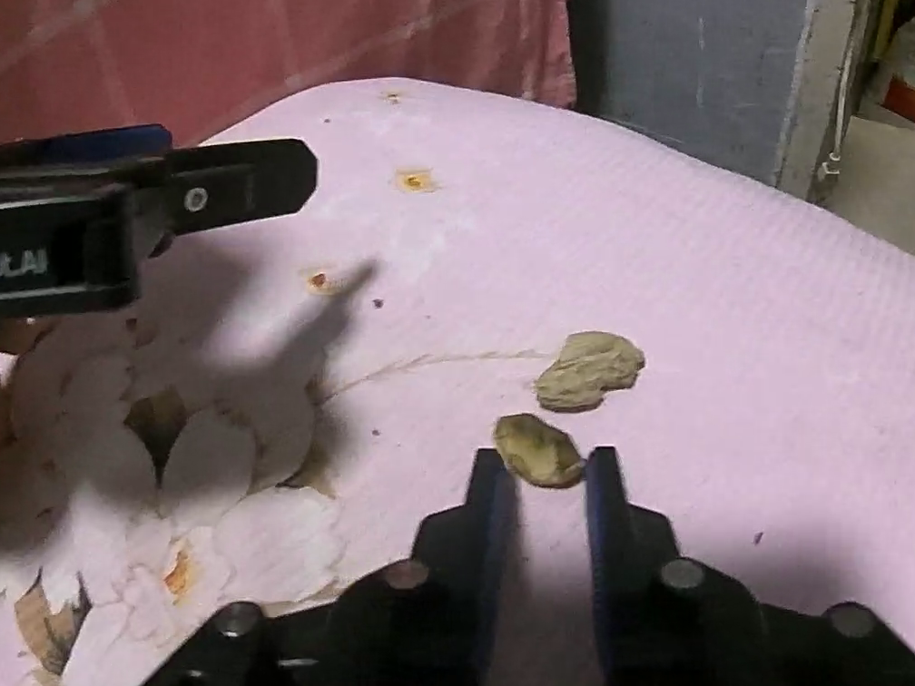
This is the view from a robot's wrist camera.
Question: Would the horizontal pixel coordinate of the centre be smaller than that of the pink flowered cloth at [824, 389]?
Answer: Yes

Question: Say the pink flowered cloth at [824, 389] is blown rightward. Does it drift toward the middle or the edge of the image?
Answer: The edge

